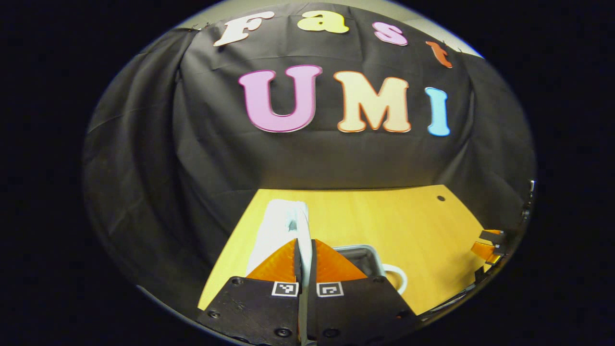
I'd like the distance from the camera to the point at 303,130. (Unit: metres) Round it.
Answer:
0.60 m
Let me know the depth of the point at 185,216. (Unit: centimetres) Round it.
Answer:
60 cm
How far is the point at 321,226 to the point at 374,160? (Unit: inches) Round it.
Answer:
16 in
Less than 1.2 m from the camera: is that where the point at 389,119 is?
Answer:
Yes
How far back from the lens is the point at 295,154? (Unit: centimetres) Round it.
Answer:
67 cm
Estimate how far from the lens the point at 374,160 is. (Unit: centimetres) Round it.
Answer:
66 cm
